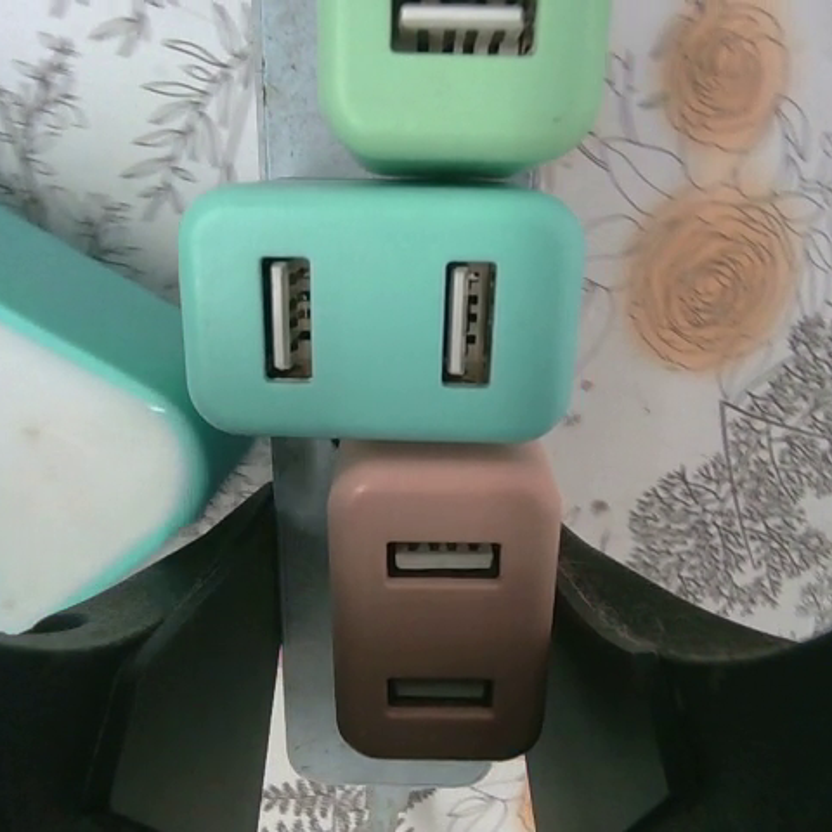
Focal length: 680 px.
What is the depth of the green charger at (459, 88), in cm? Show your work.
Real size ≈ 2.6 cm
Edges: (319, 88), (602, 88)
Size in the image = 602 - 319 = 283 px
Depth = focal length · real size / size in the image = 680 · 2.6 / 283 = 6.2 cm
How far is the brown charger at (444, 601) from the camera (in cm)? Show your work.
Real size ≈ 2.7 cm
Edges: (332, 600), (554, 603)
Size in the image = √((554 - 332)² + (603 - 600)²) = 222 px
Depth = focal length · real size / size in the image = 680 · 2.7 / 222 = 8.3 cm
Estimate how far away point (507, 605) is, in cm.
8.4
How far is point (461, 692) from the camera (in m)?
0.090
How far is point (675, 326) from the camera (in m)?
0.153
